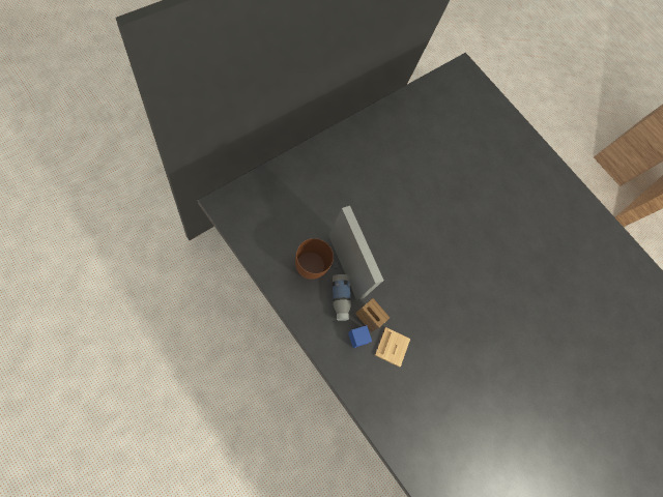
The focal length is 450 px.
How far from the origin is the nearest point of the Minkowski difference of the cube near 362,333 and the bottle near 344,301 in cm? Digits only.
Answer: 3
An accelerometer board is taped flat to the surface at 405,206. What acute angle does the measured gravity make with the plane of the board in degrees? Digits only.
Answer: 90
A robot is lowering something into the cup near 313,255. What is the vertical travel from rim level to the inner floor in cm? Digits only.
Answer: 8
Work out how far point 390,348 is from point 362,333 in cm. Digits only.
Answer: 9
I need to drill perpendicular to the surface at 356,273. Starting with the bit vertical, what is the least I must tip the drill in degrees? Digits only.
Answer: 90
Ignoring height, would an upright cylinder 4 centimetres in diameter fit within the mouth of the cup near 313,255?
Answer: yep
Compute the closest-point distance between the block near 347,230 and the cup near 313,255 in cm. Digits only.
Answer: 3
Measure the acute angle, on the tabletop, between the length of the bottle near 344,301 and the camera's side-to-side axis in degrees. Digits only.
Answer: 88
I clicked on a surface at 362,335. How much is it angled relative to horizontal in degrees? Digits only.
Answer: 0
